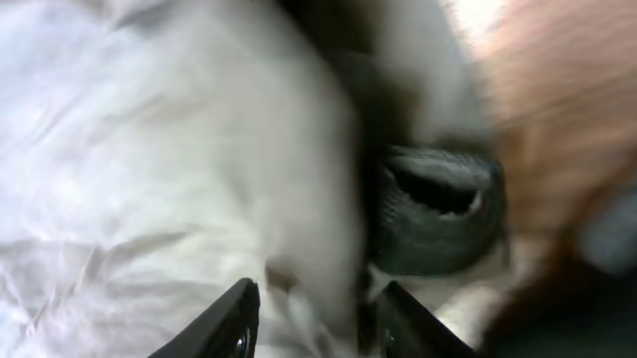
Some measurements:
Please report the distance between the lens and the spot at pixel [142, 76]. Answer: 147mm
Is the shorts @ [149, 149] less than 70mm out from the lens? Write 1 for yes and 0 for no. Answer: 0
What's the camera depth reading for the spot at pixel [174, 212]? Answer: 160mm
